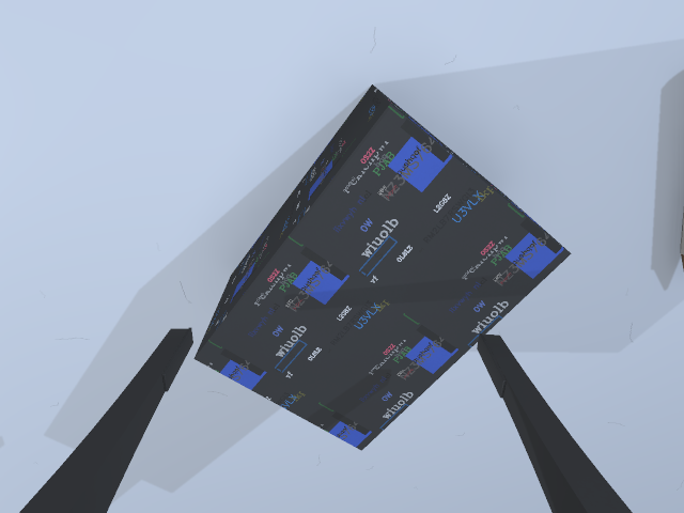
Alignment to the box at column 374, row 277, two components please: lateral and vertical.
Right 1.5 cm, up 1.5 cm.
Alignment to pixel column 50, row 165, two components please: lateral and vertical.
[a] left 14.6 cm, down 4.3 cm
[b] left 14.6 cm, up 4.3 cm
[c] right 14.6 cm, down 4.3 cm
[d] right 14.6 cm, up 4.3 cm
[b]
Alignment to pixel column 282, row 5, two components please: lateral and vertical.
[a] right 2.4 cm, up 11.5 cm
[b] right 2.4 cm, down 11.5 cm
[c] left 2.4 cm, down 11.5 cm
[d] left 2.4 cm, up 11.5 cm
[d]
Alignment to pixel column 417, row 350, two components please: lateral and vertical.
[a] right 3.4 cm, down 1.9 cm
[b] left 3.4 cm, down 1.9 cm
[a]
